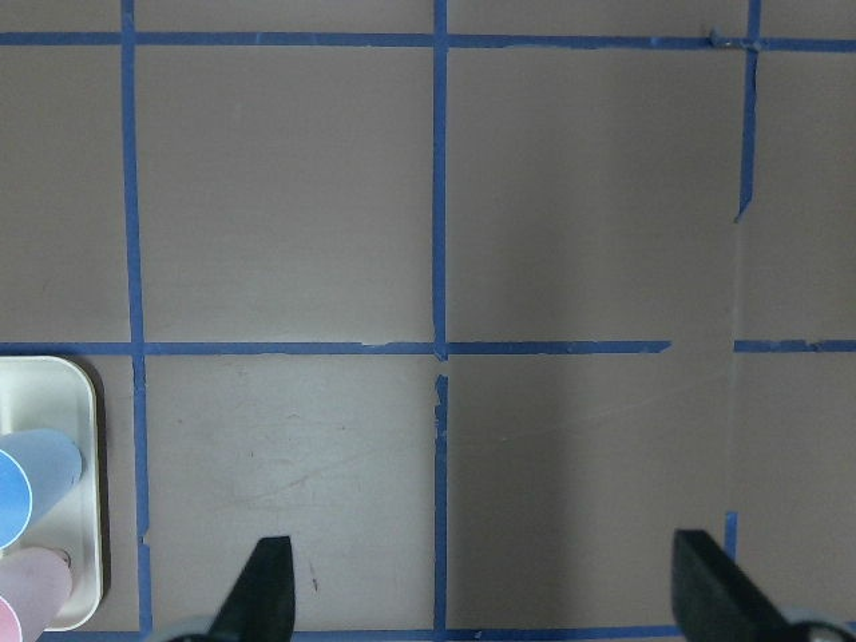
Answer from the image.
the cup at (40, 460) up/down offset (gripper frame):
down: 7.1 cm
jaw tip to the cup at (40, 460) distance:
40.3 cm
